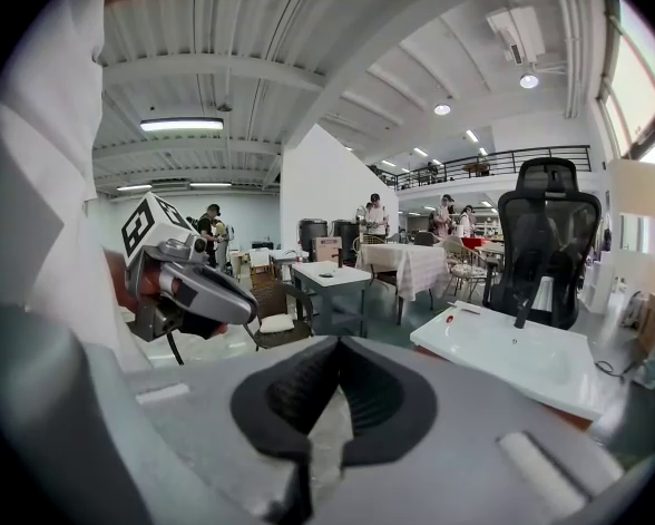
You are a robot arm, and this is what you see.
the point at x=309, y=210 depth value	3.37 m
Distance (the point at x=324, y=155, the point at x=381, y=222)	2.09 m
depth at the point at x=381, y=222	3.14 m
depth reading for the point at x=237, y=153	3.18 m
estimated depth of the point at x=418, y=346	0.49 m
